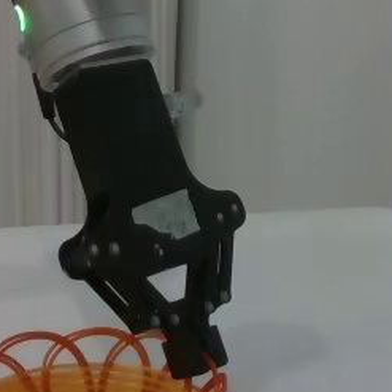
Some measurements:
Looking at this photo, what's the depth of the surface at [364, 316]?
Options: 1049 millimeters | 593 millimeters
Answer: 593 millimeters
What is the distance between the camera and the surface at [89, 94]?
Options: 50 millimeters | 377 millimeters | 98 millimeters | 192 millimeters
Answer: 377 millimeters
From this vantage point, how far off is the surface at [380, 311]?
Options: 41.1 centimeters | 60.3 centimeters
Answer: 60.3 centimeters
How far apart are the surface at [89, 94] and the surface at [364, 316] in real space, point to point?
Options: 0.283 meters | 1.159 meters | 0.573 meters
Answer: 0.283 meters
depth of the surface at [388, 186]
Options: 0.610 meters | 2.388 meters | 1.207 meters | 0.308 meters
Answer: 1.207 meters
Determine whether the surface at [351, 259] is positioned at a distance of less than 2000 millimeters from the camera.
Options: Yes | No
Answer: Yes
